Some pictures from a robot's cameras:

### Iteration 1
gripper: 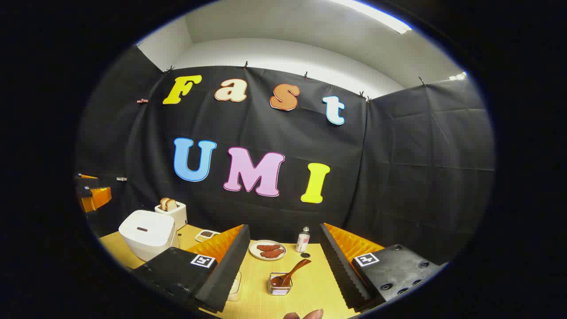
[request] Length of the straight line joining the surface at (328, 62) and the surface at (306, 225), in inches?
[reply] 75.6
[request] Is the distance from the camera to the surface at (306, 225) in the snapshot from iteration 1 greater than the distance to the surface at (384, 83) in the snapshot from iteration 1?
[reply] No

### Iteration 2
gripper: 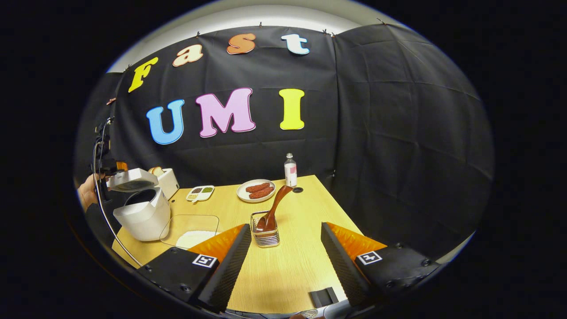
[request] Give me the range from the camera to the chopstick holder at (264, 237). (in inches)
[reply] 13.5
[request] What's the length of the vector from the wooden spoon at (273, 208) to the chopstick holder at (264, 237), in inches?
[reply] 4.1
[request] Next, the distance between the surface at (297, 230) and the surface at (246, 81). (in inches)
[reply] 35.7
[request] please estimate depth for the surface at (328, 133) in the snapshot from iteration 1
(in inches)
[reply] 38.5
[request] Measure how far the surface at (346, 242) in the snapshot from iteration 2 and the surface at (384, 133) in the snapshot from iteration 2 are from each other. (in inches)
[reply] 30.6
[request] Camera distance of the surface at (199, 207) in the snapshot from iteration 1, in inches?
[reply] 30.7
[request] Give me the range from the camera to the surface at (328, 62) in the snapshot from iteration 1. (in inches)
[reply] 47.6
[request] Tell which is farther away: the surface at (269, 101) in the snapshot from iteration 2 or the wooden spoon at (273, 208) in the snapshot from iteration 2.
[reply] surface at (269, 101) in the snapshot from iteration 2
